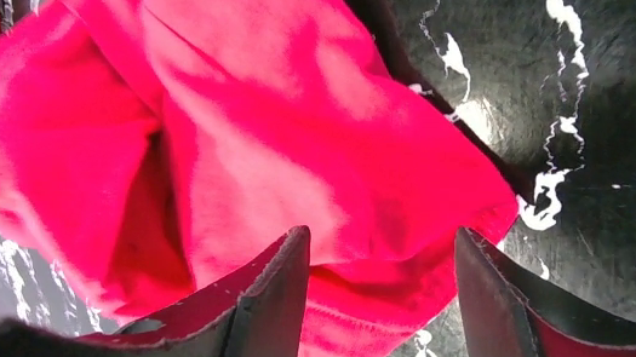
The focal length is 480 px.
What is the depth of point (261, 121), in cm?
16.4
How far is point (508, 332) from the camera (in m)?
0.086
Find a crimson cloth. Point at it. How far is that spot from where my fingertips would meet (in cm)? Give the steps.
Where the fingertips would meet: at (380, 239), depth ≈ 14.9 cm
Crimson cloth: at (196, 104), depth ≈ 16.7 cm
Ahead = object depth - fingertip depth = 16.7 - 14.9 = 1.8 cm
Right of the fingertips ≈ -6.5 cm
Down from the fingertips ≈ -4.5 cm
Distance = √(ahead² + right² + down²) = √(1.8² + (-6.5)² + (-4.5)²) = 8.1 cm
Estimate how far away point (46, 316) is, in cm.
41.3
